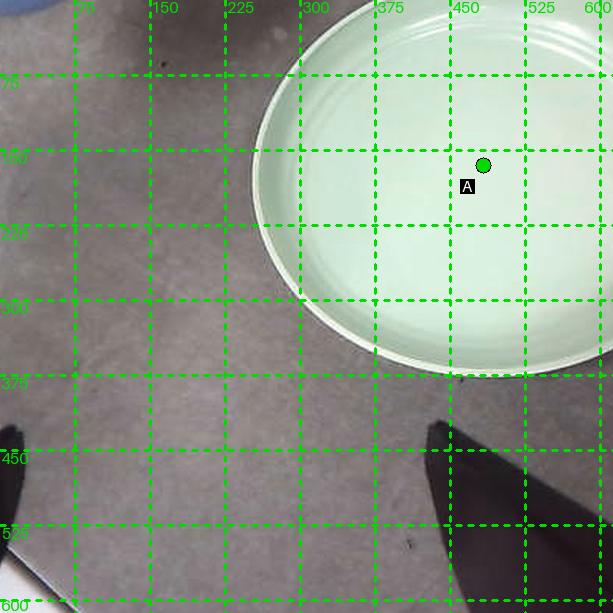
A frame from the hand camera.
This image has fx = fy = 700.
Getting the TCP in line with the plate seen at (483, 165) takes 12.2 cm right and 0.2 cm up.
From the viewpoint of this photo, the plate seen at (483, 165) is 33.2 cm away.
